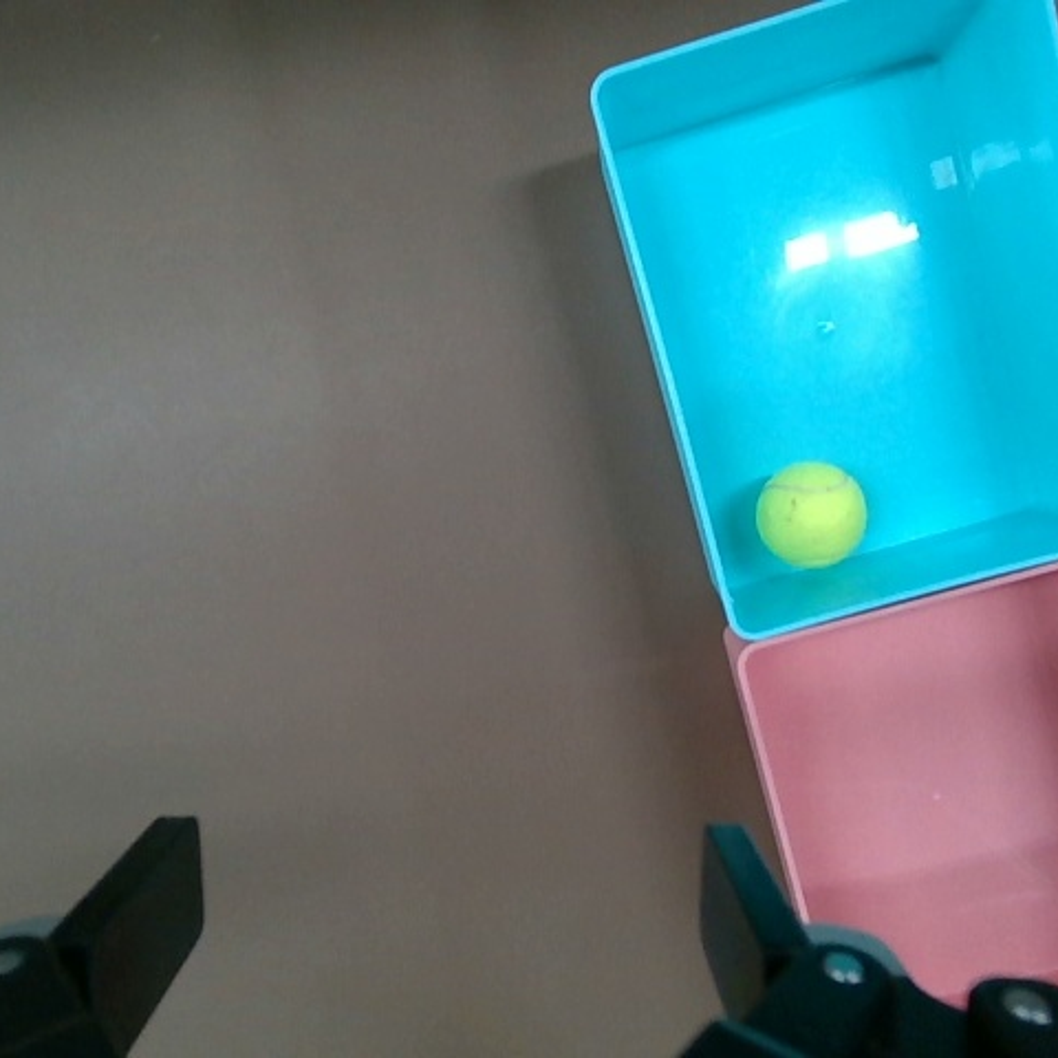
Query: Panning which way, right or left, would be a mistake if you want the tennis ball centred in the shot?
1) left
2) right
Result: 1) left
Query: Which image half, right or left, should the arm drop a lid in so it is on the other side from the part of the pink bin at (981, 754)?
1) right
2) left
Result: 2) left
